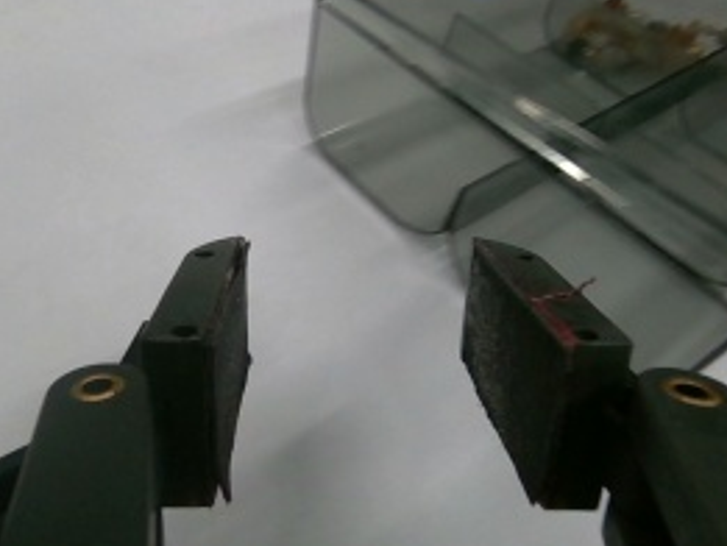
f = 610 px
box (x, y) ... column 605, row 115
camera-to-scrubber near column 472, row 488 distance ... scrubber not found
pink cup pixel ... pink cup not found
